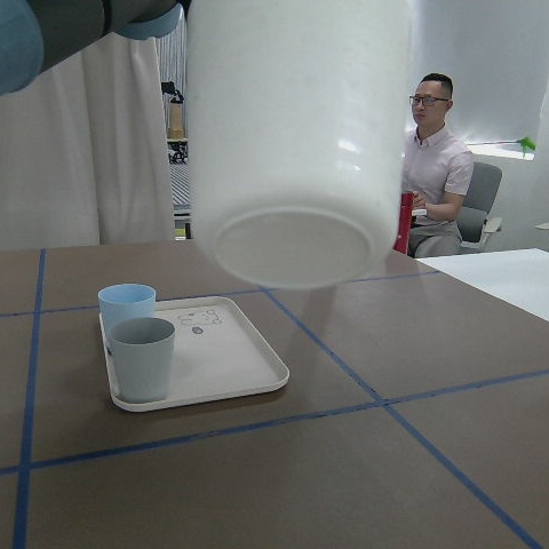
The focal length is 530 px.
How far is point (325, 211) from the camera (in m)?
0.149
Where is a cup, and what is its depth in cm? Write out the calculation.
Location: (148, 383)
Edge pixels: (141, 318), (141, 402)
Size in pixels = 402 - 318 = 84 px
Physical size ≈ 9.9 cm
Depth = focal length × physical size / size in pixels = 530 × 9.9 / 84 = 62.5 cm
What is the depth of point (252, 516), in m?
0.455
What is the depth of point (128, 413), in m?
0.599
